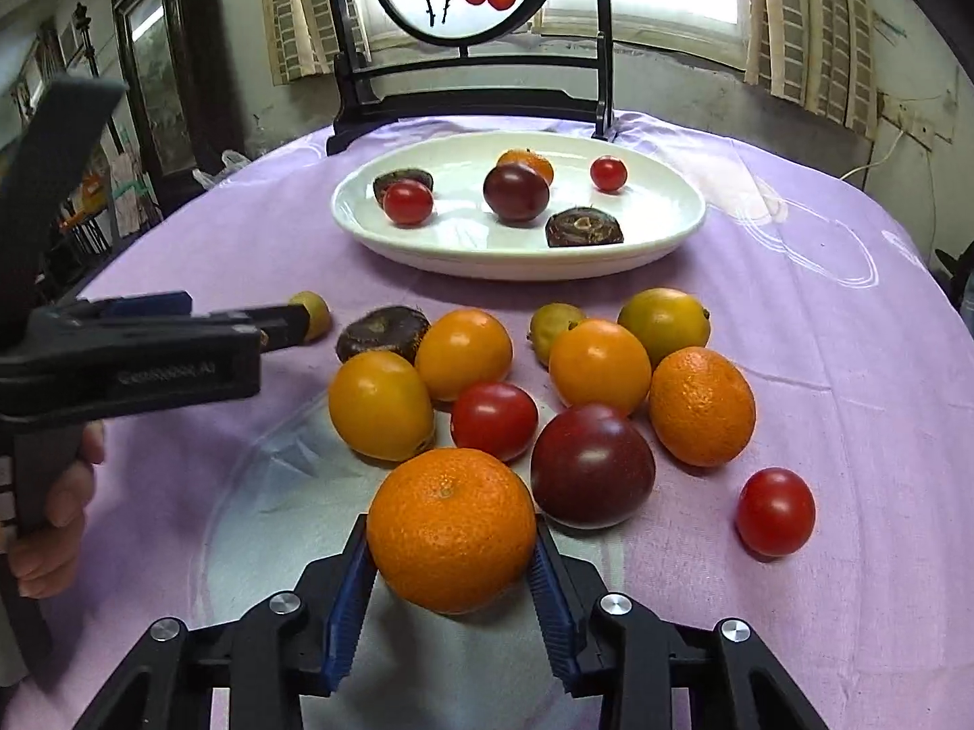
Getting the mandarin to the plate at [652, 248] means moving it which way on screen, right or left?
Right.
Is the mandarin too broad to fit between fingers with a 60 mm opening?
No.
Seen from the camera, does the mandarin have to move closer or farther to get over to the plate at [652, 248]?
Farther.
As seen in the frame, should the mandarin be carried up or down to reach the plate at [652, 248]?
Up.
